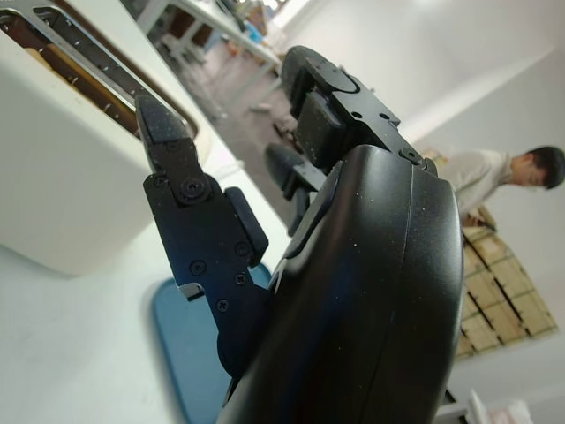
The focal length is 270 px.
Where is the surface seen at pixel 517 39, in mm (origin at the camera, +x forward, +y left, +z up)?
(2355, -2228, 1556)

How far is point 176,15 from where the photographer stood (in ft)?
8.82

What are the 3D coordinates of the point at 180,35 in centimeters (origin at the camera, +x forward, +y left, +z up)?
(297.3, 106.1, 194.2)

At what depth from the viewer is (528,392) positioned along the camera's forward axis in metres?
2.67

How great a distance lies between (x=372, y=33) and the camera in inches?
116.62

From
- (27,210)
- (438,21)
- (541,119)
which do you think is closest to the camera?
(27,210)

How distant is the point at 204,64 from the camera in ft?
10.98

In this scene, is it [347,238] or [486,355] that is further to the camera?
[486,355]

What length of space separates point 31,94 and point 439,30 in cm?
355.3

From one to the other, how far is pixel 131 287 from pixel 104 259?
0.06 meters

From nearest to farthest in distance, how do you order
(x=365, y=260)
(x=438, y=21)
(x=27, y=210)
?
(x=365, y=260) < (x=27, y=210) < (x=438, y=21)

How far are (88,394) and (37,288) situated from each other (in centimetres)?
9.5

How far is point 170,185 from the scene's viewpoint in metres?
0.08

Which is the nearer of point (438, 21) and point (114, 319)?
point (114, 319)

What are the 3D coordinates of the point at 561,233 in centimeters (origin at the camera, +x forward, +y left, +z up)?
(233.0, -258.4, -22.4)

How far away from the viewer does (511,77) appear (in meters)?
2.26

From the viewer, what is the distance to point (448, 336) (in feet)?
0.19

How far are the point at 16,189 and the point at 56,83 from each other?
82mm

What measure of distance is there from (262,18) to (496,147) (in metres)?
2.31

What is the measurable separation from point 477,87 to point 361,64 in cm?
120.4

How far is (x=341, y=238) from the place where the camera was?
6.2cm

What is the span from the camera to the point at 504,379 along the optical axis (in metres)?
2.77

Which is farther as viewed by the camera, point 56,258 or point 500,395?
point 500,395
